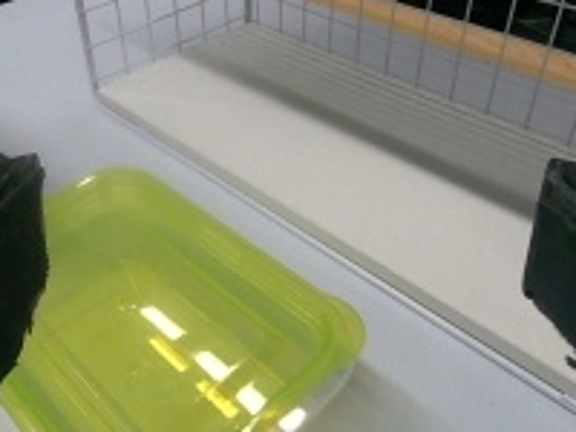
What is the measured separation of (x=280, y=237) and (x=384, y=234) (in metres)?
0.054

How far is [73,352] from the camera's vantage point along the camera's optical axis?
273 mm

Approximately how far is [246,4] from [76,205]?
0.290 meters

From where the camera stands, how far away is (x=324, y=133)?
0.384 meters

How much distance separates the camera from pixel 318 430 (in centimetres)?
25.3

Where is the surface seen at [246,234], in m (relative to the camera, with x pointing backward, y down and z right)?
(-0.336, 0.010, -0.023)

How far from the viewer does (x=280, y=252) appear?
32.7cm

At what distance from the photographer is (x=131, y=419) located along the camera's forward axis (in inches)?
9.92

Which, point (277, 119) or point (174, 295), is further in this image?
point (277, 119)

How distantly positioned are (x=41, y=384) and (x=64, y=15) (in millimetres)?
402

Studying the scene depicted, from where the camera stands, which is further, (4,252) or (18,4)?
(18,4)

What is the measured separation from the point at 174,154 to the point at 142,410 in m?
0.179

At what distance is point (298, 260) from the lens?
323mm

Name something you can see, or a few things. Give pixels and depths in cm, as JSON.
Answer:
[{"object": "container", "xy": [174, 349], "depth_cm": 27.6}]

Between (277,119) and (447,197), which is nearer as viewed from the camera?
(447,197)

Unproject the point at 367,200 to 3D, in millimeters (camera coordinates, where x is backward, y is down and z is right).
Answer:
(-338, -9, 41)

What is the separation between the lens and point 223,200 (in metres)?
0.357

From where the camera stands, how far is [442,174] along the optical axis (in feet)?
1.167
